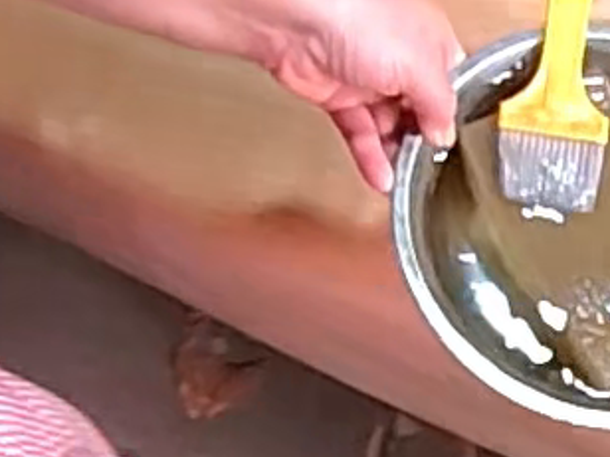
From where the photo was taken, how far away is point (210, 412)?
1.413m

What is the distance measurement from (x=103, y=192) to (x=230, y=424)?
67.8 centimetres

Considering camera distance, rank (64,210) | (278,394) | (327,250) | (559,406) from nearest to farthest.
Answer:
(559,406) < (327,250) < (64,210) < (278,394)

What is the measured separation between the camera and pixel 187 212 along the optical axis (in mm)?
753

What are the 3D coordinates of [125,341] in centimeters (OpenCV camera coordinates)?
(-21.1, 13.3, 142.3)

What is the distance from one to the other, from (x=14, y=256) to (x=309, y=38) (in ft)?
3.247

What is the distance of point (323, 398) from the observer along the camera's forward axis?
55.37 inches

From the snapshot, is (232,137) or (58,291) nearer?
(232,137)

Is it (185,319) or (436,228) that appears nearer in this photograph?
(436,228)

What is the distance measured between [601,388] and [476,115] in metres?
0.139

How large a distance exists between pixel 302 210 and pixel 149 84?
127 millimetres

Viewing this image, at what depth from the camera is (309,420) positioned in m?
1.401

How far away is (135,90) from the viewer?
2.449 feet

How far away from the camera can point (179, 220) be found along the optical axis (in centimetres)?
76.7

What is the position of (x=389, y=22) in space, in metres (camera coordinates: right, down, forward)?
(0.035, -0.086, 0.498)

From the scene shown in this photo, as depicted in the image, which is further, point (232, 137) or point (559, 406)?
point (232, 137)

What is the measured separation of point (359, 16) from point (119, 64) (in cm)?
28.9

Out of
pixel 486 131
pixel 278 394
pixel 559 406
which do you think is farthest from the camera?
pixel 278 394

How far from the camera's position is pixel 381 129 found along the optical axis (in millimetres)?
542

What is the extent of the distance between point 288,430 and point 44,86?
0.747m

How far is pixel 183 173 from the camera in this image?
0.743 meters

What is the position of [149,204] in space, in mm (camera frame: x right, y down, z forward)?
(-98, -15, 764)

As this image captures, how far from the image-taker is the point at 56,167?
0.777 metres
